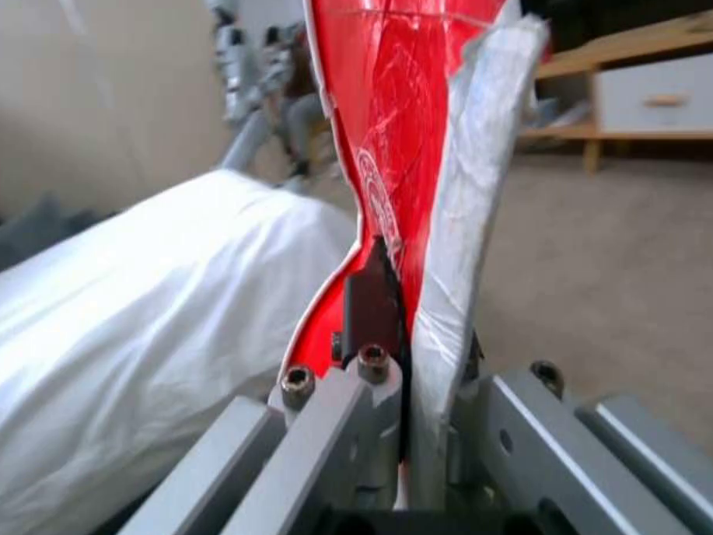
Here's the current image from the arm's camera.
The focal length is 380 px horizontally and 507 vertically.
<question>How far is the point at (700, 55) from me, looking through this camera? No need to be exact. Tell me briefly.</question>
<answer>117 cm from the camera.</answer>
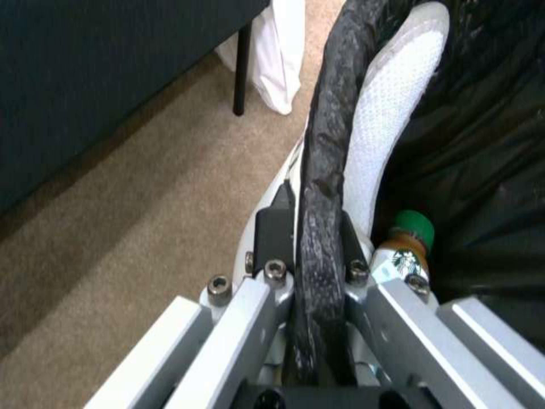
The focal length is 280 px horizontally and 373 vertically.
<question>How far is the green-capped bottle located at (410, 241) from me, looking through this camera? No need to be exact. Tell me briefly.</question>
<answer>26 cm from the camera.</answer>
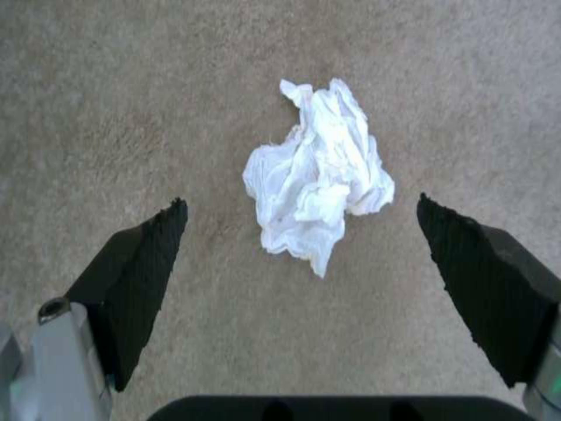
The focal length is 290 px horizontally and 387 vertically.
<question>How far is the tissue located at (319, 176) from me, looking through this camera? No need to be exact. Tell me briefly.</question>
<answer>19 cm from the camera.</answer>
